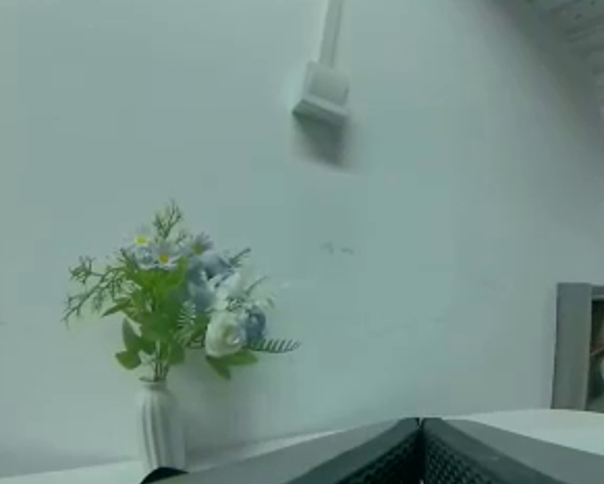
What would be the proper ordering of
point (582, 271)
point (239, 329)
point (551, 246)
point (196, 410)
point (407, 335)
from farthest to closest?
point (582, 271) → point (551, 246) → point (407, 335) → point (196, 410) → point (239, 329)

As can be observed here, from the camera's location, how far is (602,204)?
4.380 ft

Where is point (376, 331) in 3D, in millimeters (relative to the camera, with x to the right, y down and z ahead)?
(139, 175, 588)

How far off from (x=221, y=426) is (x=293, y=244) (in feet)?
1.025

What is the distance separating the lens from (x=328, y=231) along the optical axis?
570 millimetres

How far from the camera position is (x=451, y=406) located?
0.649 meters

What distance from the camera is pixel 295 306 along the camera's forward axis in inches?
20.99

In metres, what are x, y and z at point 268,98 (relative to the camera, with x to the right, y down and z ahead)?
(-0.066, -0.245, 0.546)

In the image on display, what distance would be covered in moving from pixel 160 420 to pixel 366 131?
1.955 feet

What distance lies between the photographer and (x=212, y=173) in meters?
0.502

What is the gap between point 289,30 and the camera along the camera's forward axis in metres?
0.571

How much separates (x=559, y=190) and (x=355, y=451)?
56.78 inches

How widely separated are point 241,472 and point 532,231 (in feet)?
3.748

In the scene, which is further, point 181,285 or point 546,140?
point 546,140

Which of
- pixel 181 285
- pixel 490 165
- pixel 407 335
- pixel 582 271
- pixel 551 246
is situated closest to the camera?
pixel 181 285

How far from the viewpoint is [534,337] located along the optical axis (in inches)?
33.23

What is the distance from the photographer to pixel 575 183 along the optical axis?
1.129 metres

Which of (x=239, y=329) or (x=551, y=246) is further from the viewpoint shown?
(x=551, y=246)

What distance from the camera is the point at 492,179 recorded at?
799 millimetres

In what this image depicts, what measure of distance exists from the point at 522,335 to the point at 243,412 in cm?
86.2

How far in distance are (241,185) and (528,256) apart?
0.910m

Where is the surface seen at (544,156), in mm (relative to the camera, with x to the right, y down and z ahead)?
(932, -374, 984)

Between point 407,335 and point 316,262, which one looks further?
point 407,335
